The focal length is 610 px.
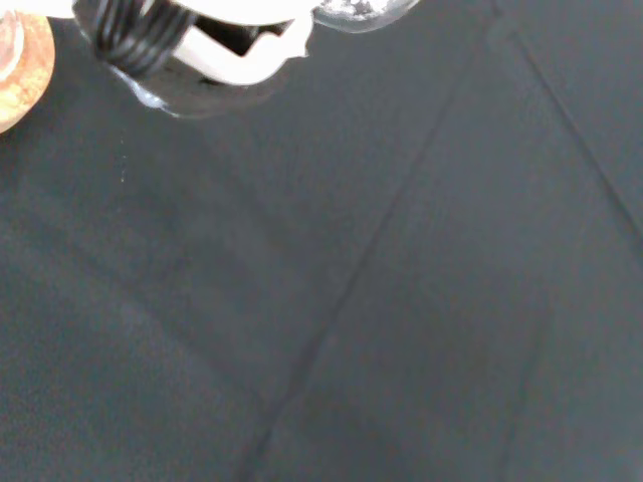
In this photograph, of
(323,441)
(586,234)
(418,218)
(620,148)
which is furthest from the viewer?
(620,148)

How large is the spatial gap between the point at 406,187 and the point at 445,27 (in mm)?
150

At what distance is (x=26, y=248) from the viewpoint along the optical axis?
11.36 inches

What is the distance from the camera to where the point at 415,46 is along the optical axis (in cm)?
48.2

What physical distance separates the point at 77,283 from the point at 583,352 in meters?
0.474

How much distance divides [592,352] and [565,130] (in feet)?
0.724

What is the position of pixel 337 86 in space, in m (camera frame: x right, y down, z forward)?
(0.009, -0.107, 0.425)

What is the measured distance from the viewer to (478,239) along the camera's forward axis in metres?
0.507

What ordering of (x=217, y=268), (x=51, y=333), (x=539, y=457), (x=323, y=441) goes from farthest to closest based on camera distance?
(x=539, y=457) → (x=323, y=441) → (x=217, y=268) → (x=51, y=333)

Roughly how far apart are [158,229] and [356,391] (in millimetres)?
170

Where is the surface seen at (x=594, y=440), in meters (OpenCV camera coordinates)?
(0.254, 0.188, 0.585)

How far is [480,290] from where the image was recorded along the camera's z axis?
0.502 metres

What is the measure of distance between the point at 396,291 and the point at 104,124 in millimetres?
226

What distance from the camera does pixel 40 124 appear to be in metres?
0.298

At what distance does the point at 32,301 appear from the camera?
288 mm

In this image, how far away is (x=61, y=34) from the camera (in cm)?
30.9

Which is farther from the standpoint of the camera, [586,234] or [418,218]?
[586,234]

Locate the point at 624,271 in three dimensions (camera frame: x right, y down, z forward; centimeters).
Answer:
(31.9, 3.2, 66.0)

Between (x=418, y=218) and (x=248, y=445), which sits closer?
(x=248, y=445)

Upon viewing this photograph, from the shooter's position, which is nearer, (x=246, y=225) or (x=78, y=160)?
(x=78, y=160)

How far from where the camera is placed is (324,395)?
0.389 meters

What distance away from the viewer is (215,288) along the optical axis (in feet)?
1.142

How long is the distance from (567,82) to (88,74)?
1.594 ft
